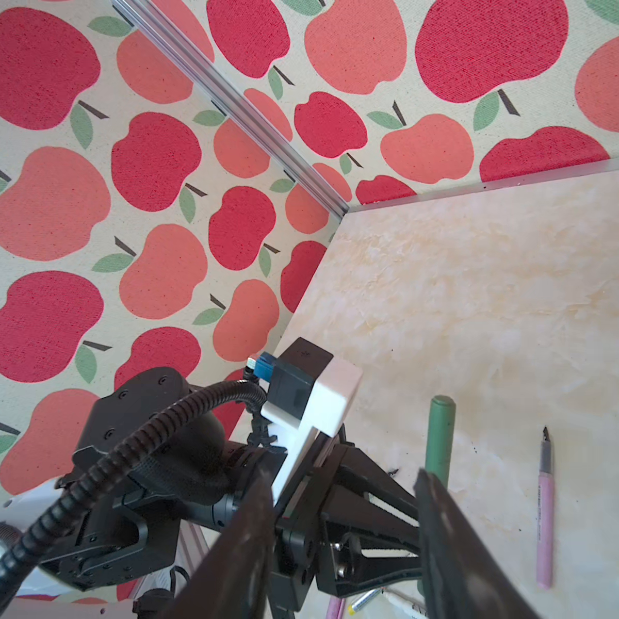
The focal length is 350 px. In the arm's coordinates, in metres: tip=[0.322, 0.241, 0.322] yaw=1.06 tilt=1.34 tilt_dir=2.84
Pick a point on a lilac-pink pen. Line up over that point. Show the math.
Lilac-pink pen: pixel (547, 486)
Spot straight below the gripper: (615, 599)
Gap right in the image ≈ -0.016 m
Gap up in the image ≈ 0.075 m
Image right, in the arm's axes = (cos(yaw), sin(yaw)) = (cos(1.06), sin(1.06)) = (0.489, 0.872)
Image up, in the arm's axes = (-sin(yaw), cos(yaw)) = (-0.872, 0.489)
Move = gap right × image right + gap up × image up = -0.016 × (0.489, 0.872) + 0.075 × (-0.872, 0.489) = (-0.073, 0.023) m
Goal = tip + move = (0.322, 0.241) + (-0.073, 0.023) = (0.249, 0.264) m
Length of the move = √((-0.073)² + 0.023²) = 0.077 m
Lined up before the move (within 0.02 m)? 0.077 ≥ 0.02, so no
